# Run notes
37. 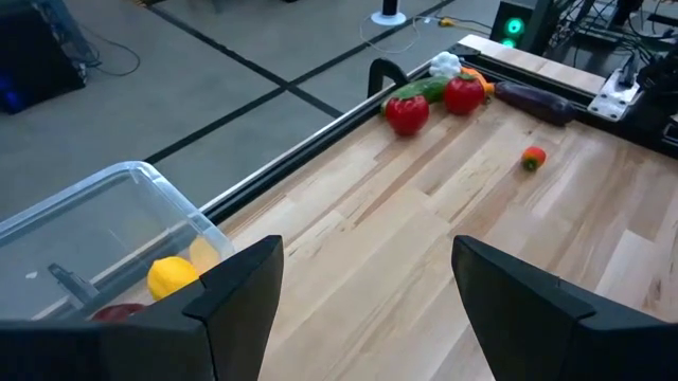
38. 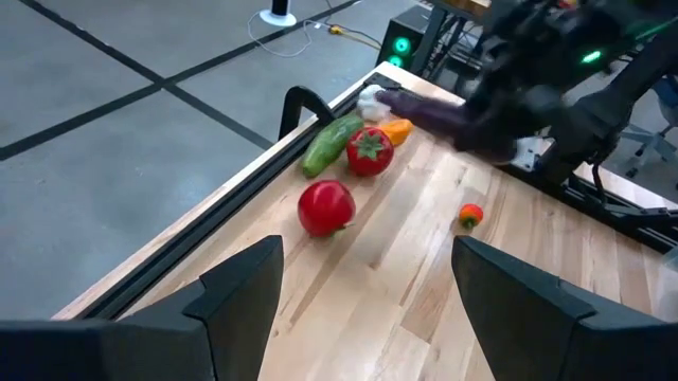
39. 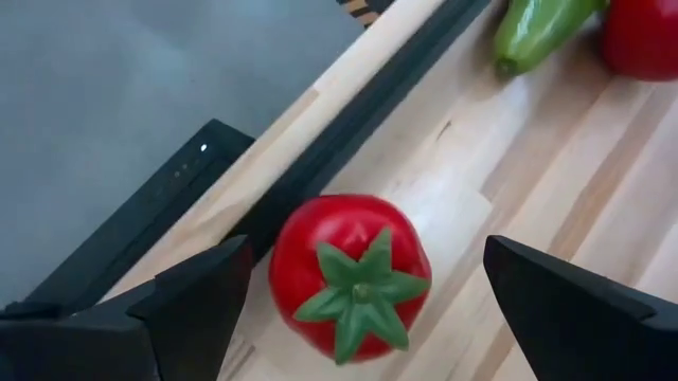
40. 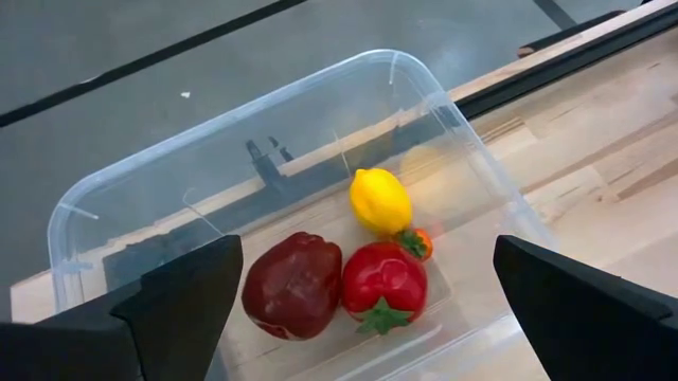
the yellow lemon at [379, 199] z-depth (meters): 0.3
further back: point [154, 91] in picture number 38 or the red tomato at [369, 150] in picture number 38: point [154, 91] in picture number 38
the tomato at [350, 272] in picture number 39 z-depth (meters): 0.1
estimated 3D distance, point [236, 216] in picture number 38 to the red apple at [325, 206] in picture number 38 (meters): 0.1
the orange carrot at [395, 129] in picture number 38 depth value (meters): 0.6
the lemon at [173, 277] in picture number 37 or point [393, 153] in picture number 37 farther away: point [393, 153] in picture number 37
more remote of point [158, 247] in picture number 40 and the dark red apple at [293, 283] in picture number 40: point [158, 247] in picture number 40
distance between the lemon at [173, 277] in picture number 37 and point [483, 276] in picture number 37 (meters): 0.4
